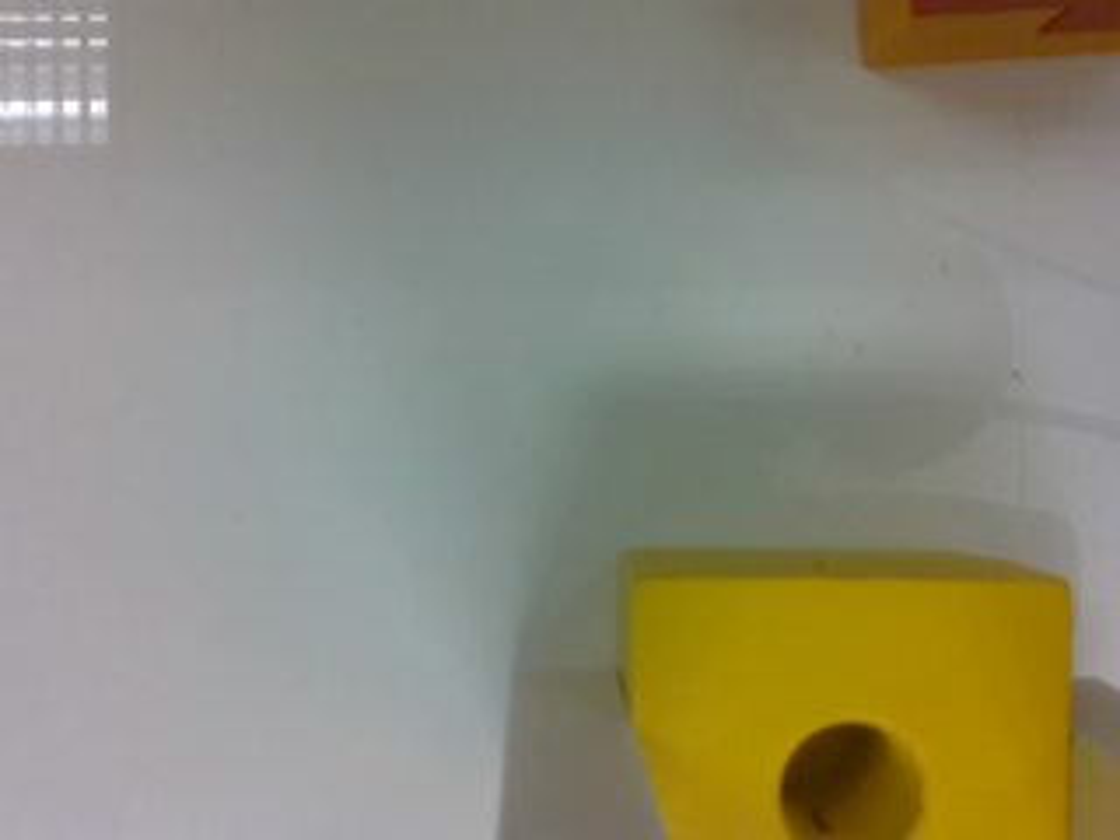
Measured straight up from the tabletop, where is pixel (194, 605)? It's 0.0 cm up.
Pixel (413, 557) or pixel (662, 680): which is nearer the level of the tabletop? Pixel (413, 557) is lower.
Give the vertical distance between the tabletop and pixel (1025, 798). Its height is 2.9 cm.
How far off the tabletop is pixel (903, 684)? It's 2.9 cm up.
